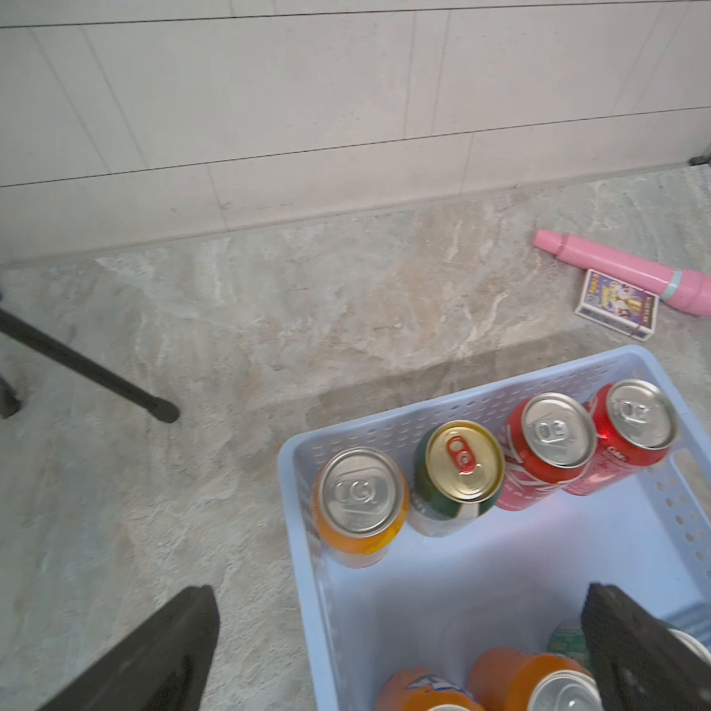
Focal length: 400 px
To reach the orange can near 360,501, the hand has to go left.
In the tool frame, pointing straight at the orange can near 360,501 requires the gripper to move down.
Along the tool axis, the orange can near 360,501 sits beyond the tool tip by 121 mm.
